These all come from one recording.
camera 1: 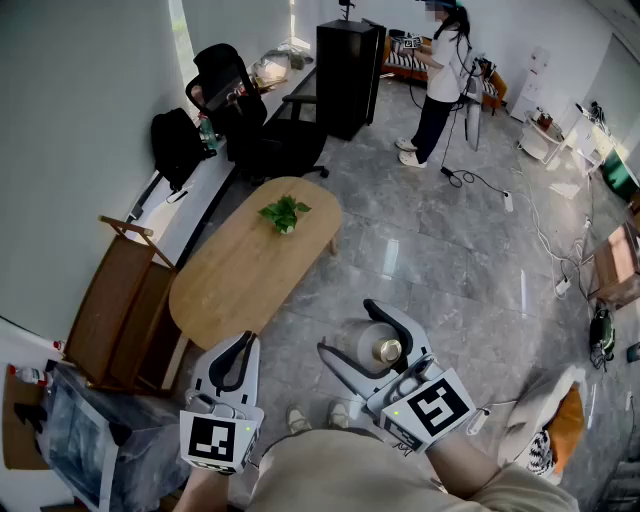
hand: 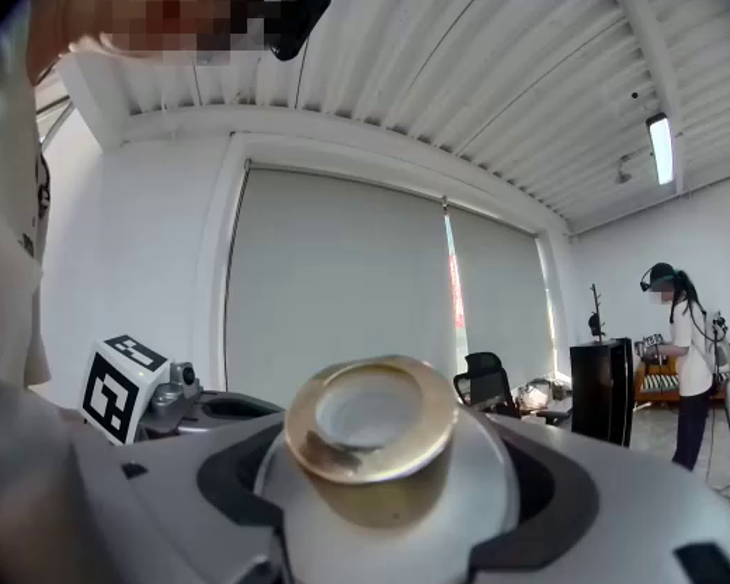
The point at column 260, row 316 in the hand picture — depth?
1.30 meters
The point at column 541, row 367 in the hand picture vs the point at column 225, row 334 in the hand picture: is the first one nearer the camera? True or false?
false
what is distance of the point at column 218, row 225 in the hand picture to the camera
1.16 meters
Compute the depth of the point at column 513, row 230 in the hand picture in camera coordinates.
2.43 meters
